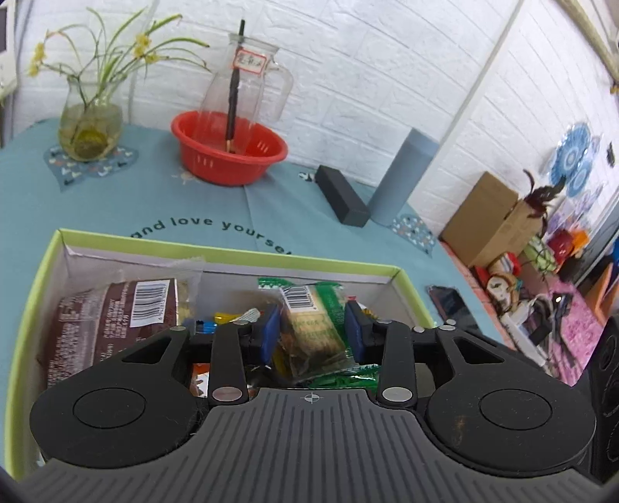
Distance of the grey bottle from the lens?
Roughly 47.8cm.
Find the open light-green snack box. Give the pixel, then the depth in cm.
<232, 254>, 18.7cm
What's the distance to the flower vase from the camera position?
Roughly 29.0cm.
